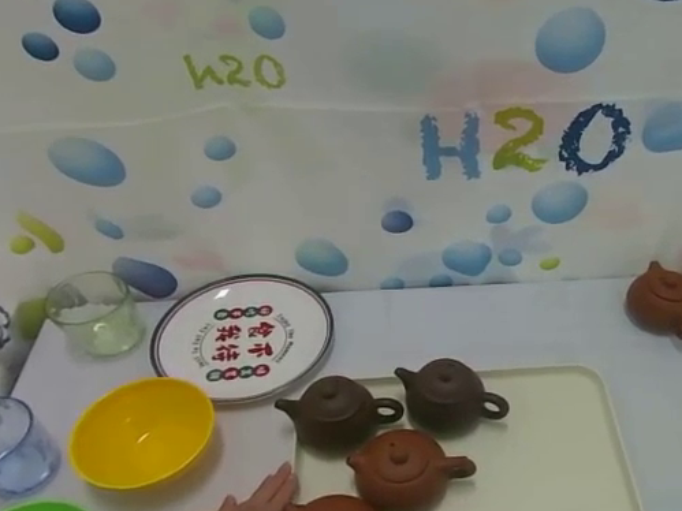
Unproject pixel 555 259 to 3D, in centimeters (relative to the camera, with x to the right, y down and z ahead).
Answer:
(24.1, 0.5, 71.2)

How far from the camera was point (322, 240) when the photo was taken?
28.03 inches

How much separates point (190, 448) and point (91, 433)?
80 millimetres

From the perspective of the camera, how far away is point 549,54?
527 mm

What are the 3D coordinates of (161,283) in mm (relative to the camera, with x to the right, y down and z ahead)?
(-187, 35, 766)

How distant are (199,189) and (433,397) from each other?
30.9 cm

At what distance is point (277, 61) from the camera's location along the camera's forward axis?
559 millimetres

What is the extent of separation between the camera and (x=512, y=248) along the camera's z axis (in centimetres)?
70.7

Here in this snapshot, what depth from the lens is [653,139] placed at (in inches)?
23.05

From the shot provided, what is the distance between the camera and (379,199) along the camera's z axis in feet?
2.170

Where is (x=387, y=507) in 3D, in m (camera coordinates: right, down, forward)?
(0.038, 0.232, 0.540)

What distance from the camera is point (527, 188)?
0.641 m

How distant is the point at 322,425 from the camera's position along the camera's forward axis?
1.913 feet

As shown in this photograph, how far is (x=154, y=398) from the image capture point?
615 mm
